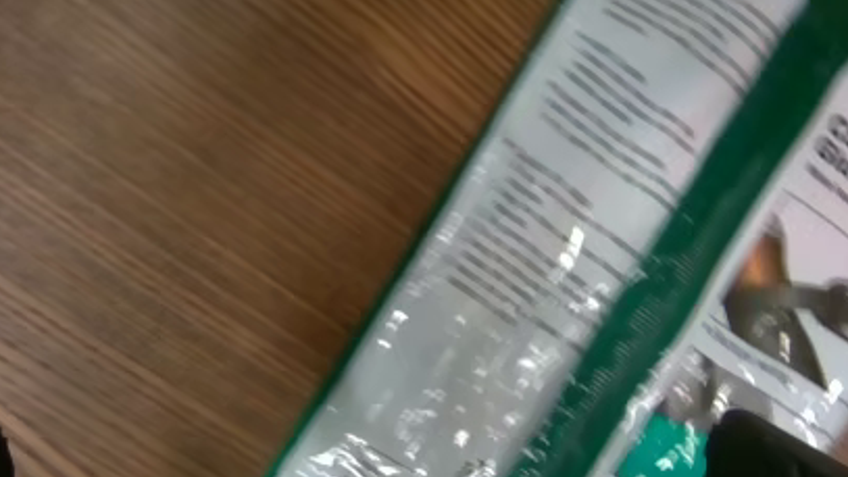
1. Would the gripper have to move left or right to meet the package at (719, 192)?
right
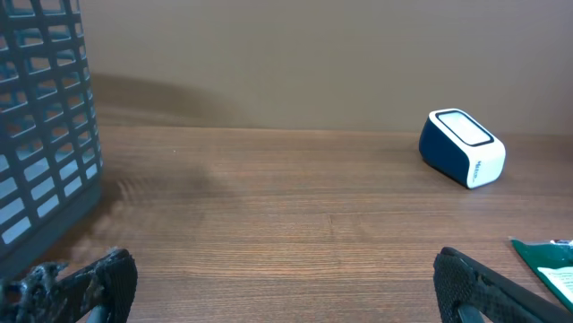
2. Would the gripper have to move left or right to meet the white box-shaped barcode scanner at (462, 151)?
right
